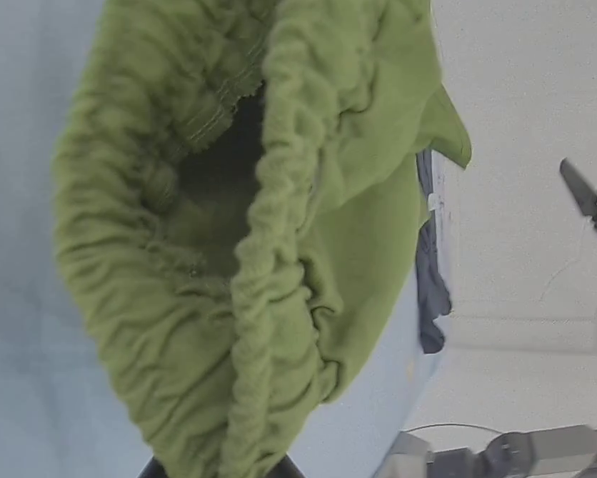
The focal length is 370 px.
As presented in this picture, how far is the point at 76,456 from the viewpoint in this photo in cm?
8.2

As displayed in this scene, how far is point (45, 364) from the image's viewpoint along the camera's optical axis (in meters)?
0.078

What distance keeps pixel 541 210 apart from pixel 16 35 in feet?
3.298

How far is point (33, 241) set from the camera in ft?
0.250

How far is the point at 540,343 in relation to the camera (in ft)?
2.668

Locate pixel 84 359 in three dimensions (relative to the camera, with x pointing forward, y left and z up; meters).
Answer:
(0.089, 0.058, -0.034)

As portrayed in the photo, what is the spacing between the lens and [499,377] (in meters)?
0.781

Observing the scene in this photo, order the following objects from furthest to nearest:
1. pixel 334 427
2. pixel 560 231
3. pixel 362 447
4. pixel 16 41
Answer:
1. pixel 560 231
2. pixel 362 447
3. pixel 334 427
4. pixel 16 41

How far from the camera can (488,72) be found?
0.904 metres

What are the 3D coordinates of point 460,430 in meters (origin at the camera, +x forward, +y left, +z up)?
(0.658, -0.324, -0.362)

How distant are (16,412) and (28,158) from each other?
2.54 inches

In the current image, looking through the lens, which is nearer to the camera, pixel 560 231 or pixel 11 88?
pixel 11 88

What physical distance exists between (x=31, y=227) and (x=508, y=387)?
0.919 m

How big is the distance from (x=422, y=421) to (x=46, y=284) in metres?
0.717

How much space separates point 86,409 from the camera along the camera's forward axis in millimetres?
88

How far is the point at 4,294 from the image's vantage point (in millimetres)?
69

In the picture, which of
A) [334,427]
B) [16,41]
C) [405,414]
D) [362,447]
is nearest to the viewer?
[16,41]

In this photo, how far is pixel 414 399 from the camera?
59.3 centimetres

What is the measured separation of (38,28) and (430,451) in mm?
616

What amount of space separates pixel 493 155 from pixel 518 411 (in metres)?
0.588

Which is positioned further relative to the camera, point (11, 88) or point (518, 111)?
point (518, 111)

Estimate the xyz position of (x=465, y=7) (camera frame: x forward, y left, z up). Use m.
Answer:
(0.937, -0.499, 0.646)

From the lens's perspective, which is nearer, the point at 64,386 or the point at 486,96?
the point at 64,386
